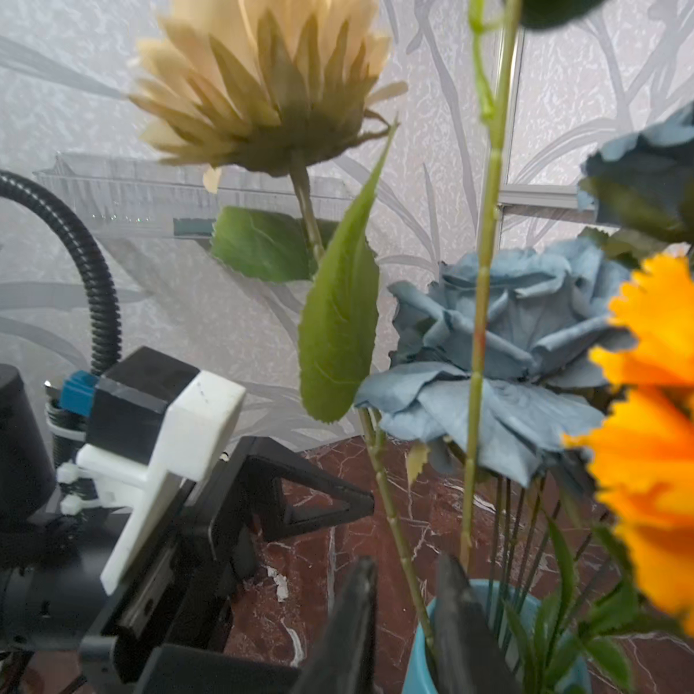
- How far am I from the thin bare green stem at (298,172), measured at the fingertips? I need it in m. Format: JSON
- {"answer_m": 0.138}
